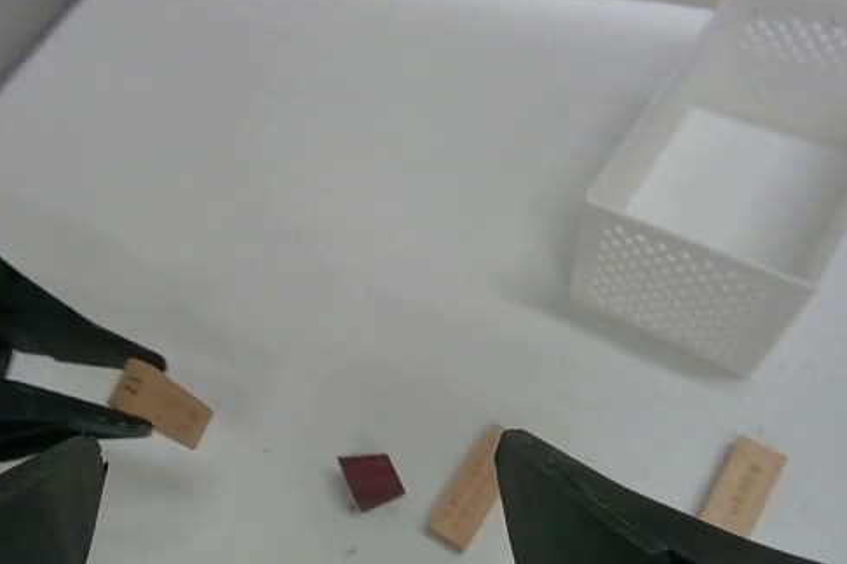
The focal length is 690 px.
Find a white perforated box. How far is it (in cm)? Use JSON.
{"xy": [727, 199], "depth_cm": 46.4}
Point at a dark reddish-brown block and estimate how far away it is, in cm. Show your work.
Location: (375, 484)
Opposite edges: (363, 456), (383, 504)
Size in pixels = √((383 - 363)² + (504 - 456)²) = 52 px
Actual size ≈ 3.1 cm
Distance from the camera = focal length × actual size / size in pixels = 690 × 3.1 / 52 = 41.1 cm
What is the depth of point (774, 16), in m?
0.42
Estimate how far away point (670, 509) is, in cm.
9.7
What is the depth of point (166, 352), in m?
0.50
